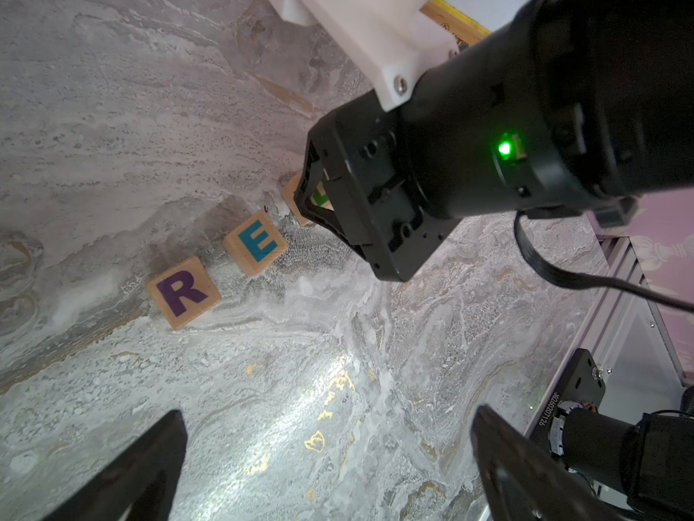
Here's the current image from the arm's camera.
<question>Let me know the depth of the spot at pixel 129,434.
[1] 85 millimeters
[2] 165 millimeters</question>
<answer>[2]</answer>
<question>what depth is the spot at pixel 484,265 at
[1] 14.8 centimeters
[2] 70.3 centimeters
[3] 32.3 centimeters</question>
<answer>[3]</answer>
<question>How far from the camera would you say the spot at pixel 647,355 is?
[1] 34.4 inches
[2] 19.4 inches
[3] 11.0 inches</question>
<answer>[2]</answer>
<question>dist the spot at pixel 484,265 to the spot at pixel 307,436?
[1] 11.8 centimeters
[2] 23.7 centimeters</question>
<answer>[2]</answer>
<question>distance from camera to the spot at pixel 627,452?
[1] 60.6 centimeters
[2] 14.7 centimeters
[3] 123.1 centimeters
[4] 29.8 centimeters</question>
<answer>[4]</answer>
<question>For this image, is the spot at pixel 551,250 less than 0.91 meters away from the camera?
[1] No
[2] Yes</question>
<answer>[2]</answer>
